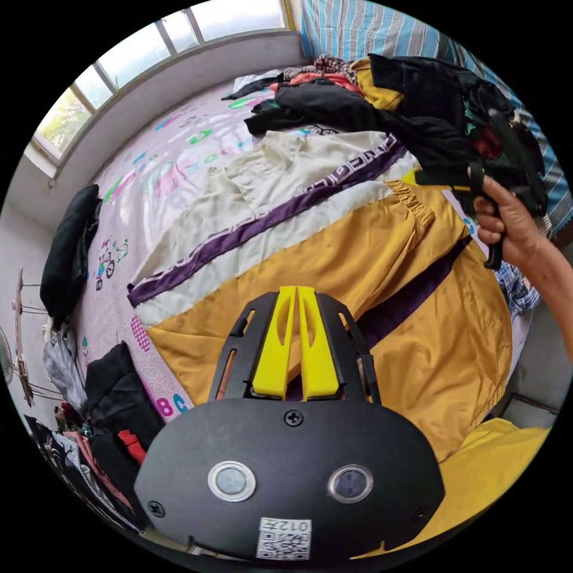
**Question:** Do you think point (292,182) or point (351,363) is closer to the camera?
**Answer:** point (351,363)

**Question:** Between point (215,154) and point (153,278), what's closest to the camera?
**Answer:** point (153,278)

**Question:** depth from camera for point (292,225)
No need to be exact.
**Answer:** approximately 27cm

